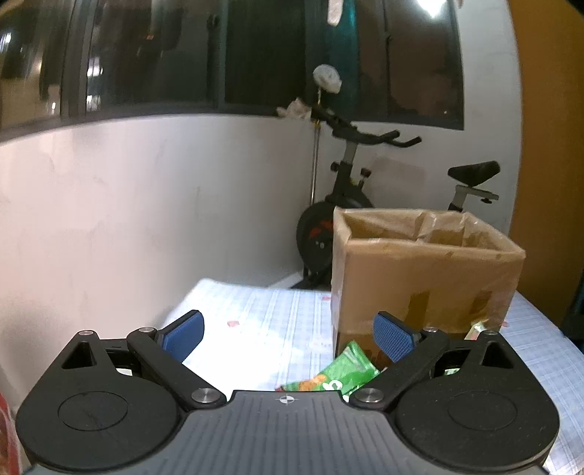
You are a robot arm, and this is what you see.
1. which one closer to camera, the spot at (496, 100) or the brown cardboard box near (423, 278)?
The brown cardboard box near (423, 278)
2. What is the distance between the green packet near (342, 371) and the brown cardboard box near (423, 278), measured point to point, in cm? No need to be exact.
15 cm
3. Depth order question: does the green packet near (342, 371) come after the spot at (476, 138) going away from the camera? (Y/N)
N
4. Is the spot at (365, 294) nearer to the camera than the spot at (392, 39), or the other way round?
The spot at (365, 294)
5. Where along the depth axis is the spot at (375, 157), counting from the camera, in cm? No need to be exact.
151 cm
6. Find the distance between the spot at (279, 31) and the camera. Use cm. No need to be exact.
148 cm
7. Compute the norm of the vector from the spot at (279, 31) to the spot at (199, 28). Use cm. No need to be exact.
61 cm
